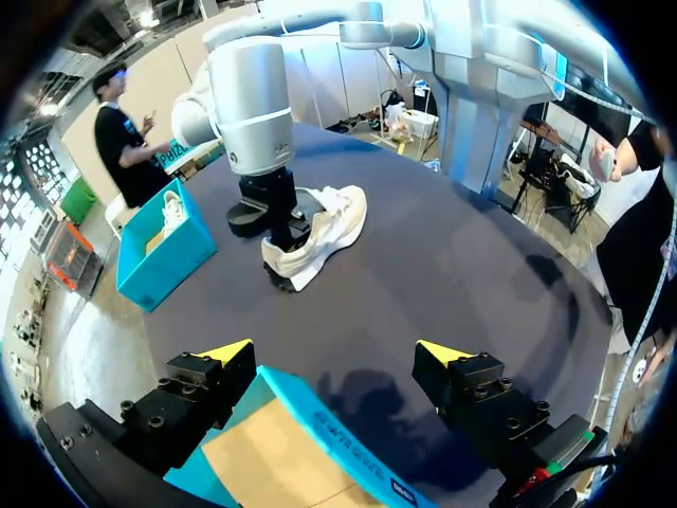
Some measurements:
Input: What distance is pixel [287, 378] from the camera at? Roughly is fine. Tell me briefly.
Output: Along the camera's viewing axis, pixel [287, 378] is 0.28 m out.
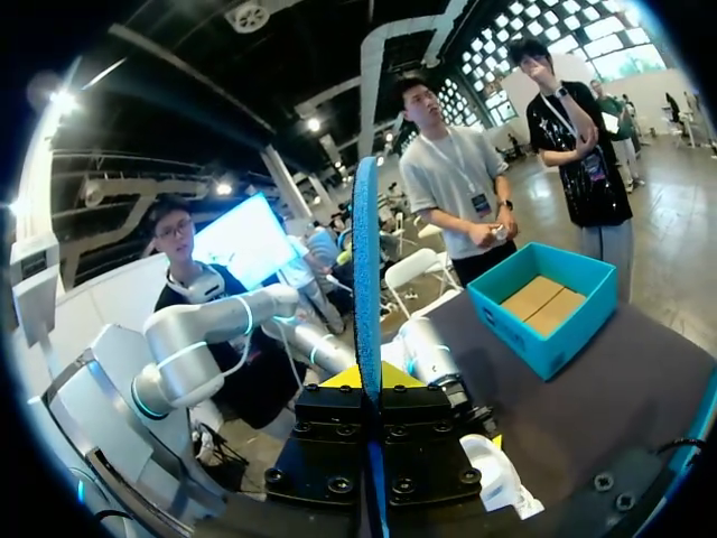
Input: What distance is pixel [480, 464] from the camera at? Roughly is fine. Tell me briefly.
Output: Along the camera's viewing axis, pixel [480, 464] is 0.30 m out.
